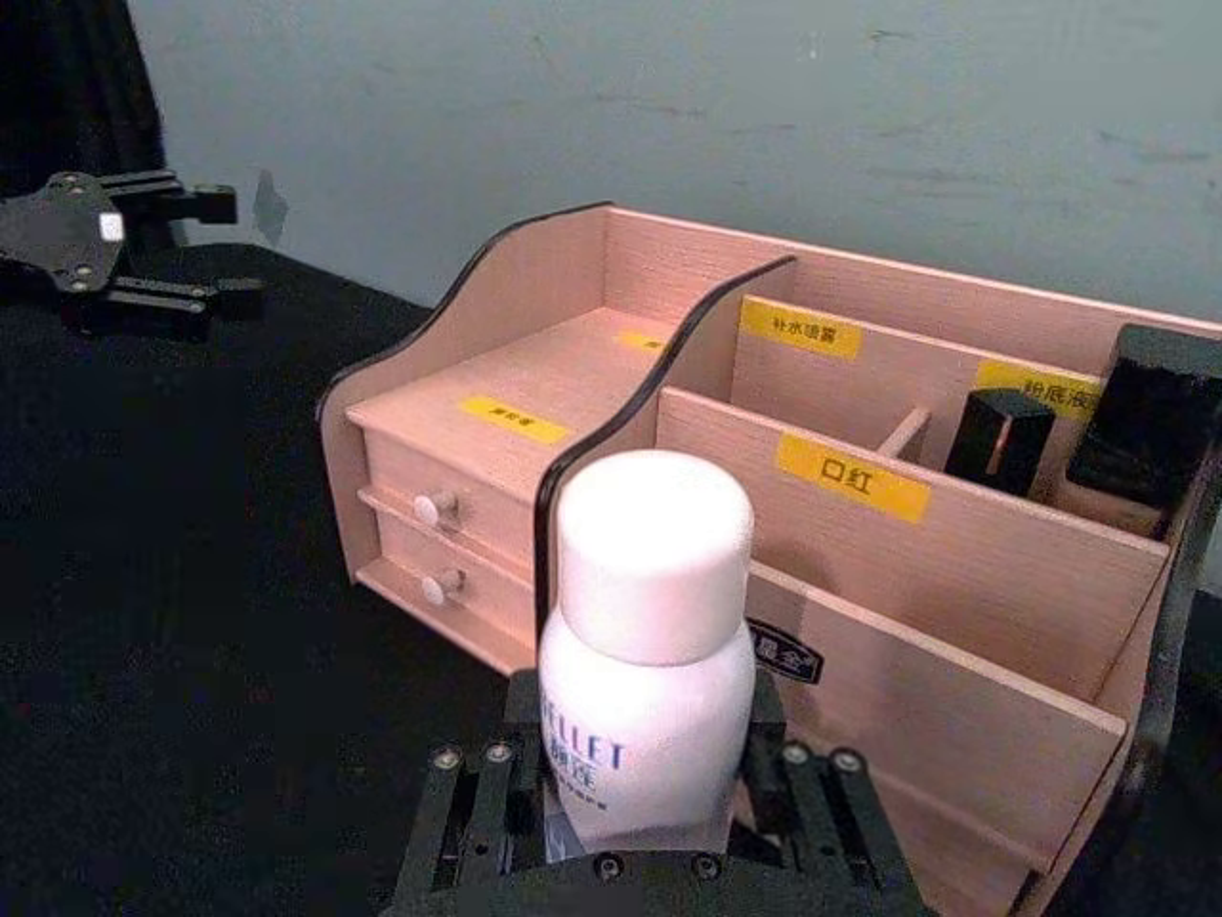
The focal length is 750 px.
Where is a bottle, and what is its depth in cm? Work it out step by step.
Position in the image: (646, 658)
Edge pixels: (541, 650), (751, 650)
Span in the image = 751 − 541 = 210 px
Actual span ≈ 3.8 cm
Depth = focal length × actual span / span in the image = 750 × 3.8 / 210 = 13.6 cm
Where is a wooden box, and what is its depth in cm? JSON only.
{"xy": [990, 629], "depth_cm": 23.0}
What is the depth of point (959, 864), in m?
0.21
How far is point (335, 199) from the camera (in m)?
0.69
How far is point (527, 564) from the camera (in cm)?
27.3
